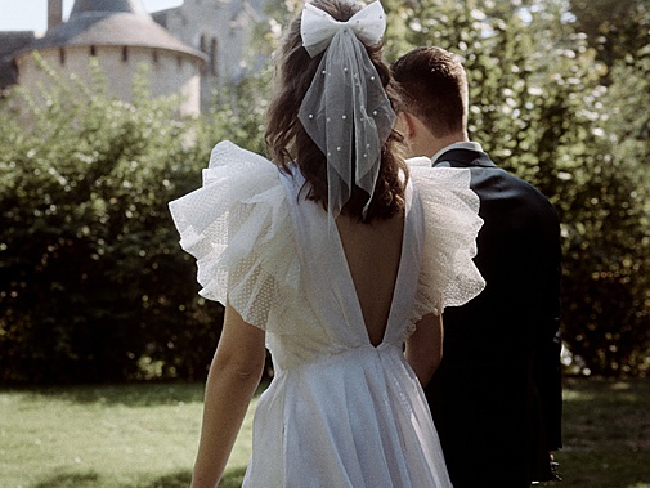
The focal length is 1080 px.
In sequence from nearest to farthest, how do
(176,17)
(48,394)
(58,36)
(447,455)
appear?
1. (447,455)
2. (48,394)
3. (58,36)
4. (176,17)

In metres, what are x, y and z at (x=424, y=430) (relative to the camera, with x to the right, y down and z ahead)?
(0.28, 0.52, 3.02)

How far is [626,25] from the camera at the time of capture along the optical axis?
13.4 metres

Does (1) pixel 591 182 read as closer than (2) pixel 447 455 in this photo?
No

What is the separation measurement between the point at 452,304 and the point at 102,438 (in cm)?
789

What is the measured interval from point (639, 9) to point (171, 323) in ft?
42.9

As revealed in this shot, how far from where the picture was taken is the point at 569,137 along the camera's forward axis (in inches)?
593

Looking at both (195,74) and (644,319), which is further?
(195,74)

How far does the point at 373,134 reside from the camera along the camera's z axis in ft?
9.65

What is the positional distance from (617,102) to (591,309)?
437 centimetres

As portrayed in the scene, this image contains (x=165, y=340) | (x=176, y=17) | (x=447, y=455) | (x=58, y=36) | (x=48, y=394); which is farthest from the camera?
(x=176, y=17)

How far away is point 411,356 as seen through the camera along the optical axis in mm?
3258

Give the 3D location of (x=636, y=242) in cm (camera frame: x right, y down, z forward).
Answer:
(520, -2, 1831)

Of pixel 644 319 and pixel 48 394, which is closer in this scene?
pixel 48 394

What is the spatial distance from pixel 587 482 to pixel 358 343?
6.02m

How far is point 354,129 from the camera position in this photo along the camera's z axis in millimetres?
2891

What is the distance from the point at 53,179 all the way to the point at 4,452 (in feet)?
25.0

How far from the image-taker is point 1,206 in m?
16.3

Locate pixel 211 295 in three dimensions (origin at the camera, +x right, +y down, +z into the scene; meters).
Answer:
(-0.31, 0.14, 2.95)

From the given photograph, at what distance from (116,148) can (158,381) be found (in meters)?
3.75

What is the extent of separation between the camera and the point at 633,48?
1309cm

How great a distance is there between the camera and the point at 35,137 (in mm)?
17071

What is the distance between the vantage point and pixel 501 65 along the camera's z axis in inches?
560
